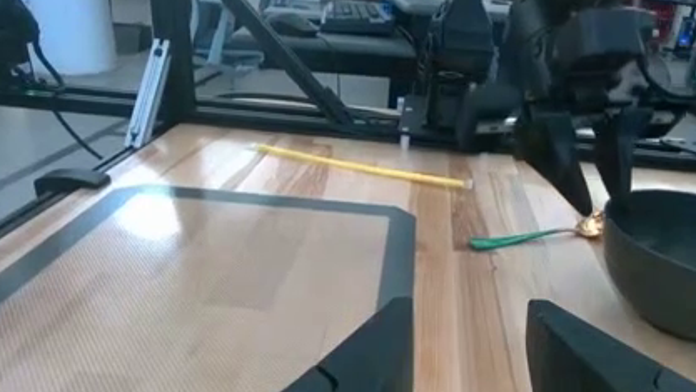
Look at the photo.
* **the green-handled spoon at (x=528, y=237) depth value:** 49 cm
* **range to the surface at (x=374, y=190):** 58 cm
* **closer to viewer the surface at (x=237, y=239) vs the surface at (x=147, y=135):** the surface at (x=237, y=239)
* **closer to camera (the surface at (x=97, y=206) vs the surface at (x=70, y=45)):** the surface at (x=97, y=206)
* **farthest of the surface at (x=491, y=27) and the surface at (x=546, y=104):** the surface at (x=491, y=27)
